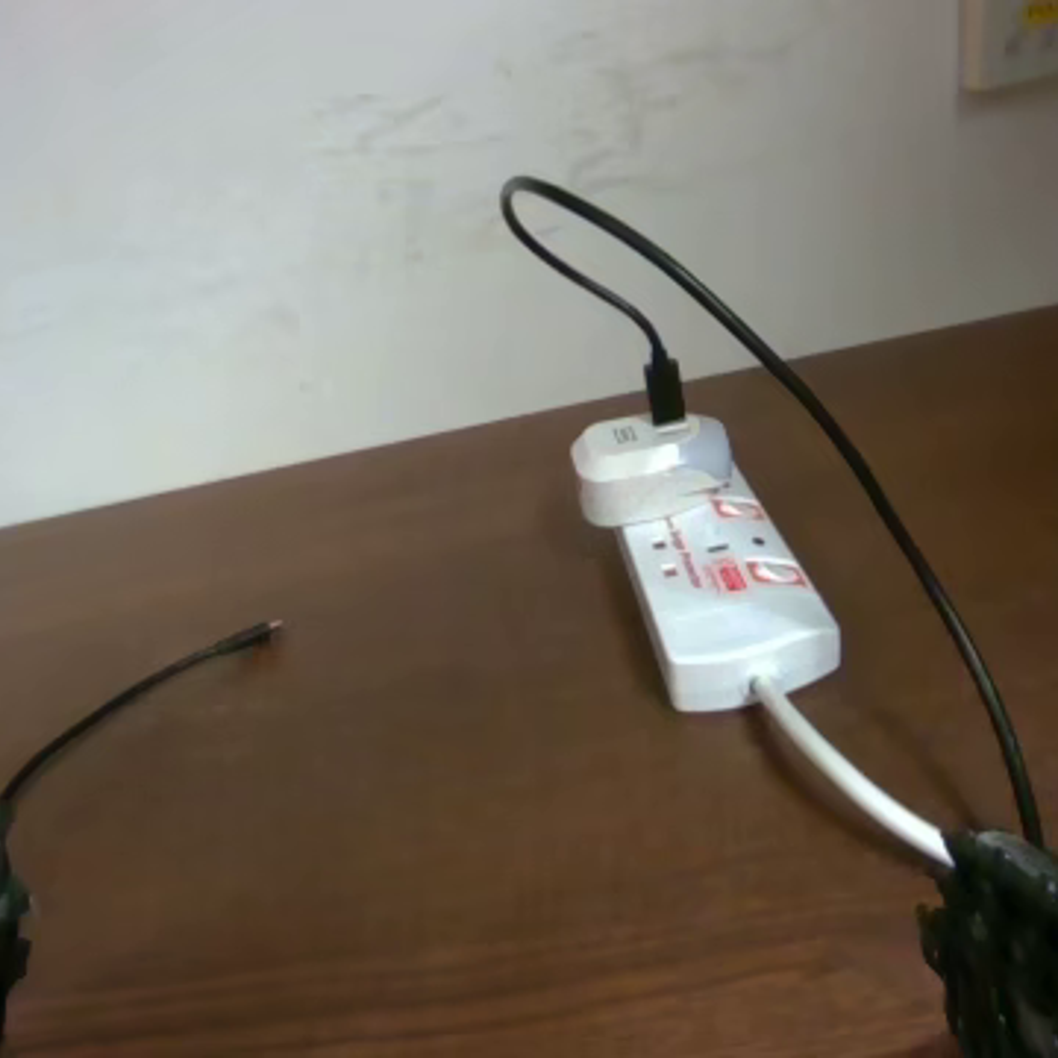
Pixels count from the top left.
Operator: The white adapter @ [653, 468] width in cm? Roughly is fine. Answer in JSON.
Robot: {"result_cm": 5}
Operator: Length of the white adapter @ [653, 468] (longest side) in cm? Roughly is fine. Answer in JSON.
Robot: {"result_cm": 7}
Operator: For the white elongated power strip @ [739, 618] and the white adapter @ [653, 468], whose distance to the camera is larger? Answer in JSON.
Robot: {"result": "white adapter"}
